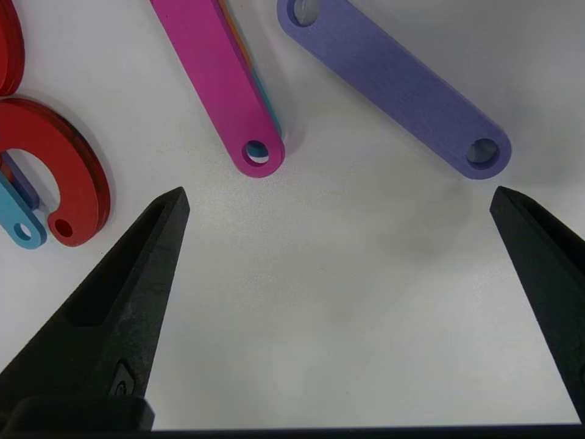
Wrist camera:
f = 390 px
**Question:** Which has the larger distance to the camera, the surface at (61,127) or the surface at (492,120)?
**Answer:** The surface at (61,127).

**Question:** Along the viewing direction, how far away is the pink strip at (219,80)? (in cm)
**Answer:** 13.1 cm.

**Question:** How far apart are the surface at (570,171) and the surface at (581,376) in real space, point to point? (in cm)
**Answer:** 6.9 cm.

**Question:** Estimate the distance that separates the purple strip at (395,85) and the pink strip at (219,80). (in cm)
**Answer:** 5.8 cm.

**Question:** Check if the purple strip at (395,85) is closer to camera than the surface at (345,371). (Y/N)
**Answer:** Y.

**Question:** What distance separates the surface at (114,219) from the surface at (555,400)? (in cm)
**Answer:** 21.2 cm.

